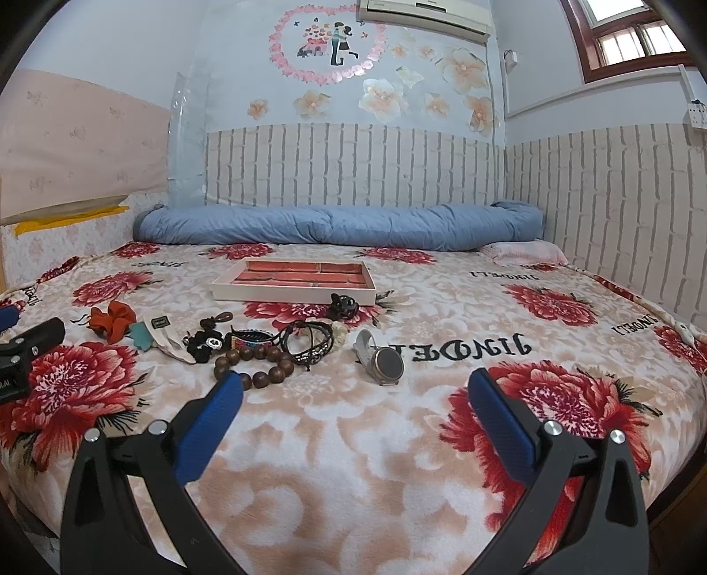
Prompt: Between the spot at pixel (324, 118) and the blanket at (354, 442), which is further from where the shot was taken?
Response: the spot at pixel (324, 118)

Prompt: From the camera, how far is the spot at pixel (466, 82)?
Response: about 1.23 metres

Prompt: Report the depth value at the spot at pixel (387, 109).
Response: about 1.30 metres

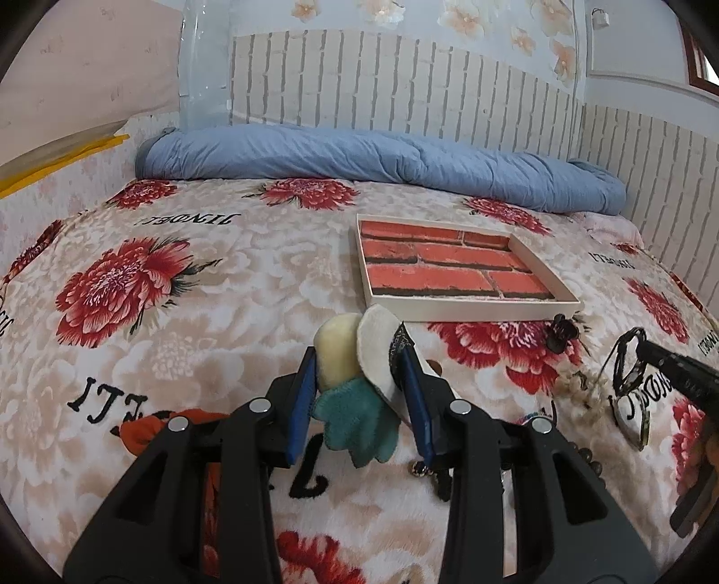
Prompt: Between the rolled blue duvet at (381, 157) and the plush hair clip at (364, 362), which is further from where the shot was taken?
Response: the rolled blue duvet

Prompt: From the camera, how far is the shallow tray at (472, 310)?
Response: about 0.31 metres

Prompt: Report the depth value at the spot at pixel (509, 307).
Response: about 0.31 metres

